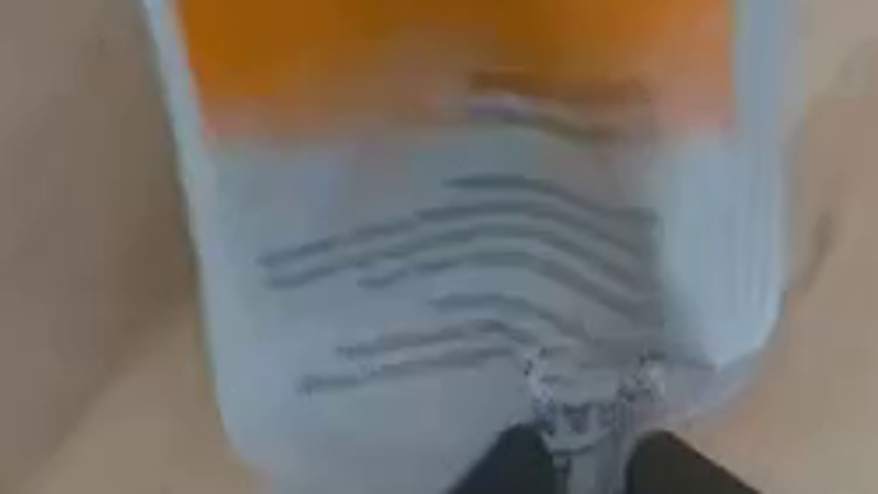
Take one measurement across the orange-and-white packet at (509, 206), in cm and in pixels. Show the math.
True size ≈ 6.3 cm
Opposite edges: (200, 255), (784, 164)
Apparent size = √((784 - 200)² + (255 - 164)²) = 591 px
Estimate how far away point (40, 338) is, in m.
0.120
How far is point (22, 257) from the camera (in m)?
0.118
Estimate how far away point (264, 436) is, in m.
0.123
